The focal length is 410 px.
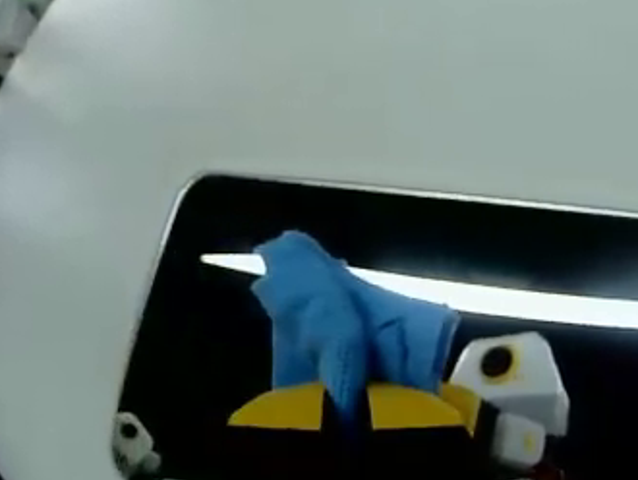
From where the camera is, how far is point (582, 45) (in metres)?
0.136

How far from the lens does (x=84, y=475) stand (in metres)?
0.179

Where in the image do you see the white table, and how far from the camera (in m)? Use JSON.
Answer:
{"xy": [459, 18], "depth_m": 0.167}

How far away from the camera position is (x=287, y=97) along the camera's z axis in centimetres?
19.4

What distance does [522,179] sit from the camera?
0.135 metres

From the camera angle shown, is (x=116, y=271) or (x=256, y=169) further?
(x=116, y=271)

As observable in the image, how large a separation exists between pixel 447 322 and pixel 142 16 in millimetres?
357

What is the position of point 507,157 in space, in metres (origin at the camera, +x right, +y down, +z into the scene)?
(0.071, -0.030, 0.140)

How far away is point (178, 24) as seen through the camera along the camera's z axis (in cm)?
26.8

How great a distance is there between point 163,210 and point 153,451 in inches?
4.85

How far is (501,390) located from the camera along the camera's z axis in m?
0.113

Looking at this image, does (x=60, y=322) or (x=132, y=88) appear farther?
(x=132, y=88)

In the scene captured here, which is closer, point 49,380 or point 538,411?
point 538,411

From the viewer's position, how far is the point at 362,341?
10.8 cm

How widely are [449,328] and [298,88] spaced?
138 millimetres

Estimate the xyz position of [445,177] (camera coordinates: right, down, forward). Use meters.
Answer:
(0.048, -0.023, 0.148)

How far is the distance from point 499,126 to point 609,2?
0.319 ft

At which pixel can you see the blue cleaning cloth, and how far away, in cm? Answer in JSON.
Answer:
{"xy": [339, 331], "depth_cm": 10.9}

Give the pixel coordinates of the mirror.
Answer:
(613, 366)

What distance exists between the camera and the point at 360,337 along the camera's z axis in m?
0.109
